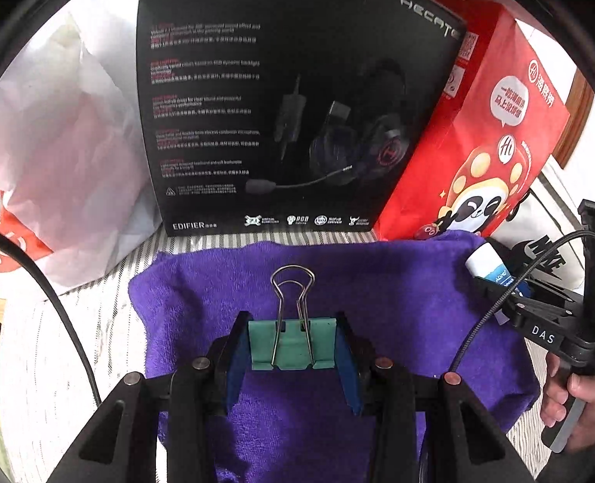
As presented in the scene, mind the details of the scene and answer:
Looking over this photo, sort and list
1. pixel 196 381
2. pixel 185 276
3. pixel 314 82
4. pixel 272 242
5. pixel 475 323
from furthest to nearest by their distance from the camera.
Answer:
1. pixel 475 323
2. pixel 272 242
3. pixel 185 276
4. pixel 314 82
5. pixel 196 381

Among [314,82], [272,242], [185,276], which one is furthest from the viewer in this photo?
[272,242]

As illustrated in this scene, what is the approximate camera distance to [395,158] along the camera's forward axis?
177 mm

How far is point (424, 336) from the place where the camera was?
177 mm

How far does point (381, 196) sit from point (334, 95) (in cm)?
11.0

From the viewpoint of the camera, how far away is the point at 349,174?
18.4 centimetres

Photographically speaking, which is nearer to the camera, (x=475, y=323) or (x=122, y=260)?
(x=122, y=260)

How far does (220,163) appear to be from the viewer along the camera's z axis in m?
0.152

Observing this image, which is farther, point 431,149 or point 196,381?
point 431,149

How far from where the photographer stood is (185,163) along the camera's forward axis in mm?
145

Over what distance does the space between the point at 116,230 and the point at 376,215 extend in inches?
9.35

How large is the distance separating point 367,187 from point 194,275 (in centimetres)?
15.7

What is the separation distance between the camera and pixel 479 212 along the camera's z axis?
221mm

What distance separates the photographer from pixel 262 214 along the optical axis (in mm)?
200

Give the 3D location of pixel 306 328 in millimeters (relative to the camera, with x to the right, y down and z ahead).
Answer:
(4, 40, 104)

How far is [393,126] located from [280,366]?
17.5cm

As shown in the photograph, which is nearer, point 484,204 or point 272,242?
point 272,242

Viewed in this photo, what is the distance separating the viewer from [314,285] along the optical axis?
18.2cm

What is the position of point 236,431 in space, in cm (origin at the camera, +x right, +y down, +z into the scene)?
(-3.8, 11.8, 10.9)

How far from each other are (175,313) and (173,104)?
0.416 feet

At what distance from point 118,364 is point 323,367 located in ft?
0.486

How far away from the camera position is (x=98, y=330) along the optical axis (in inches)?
5.10

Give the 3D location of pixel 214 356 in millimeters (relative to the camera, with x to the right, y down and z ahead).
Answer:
(-30, 42, 76)
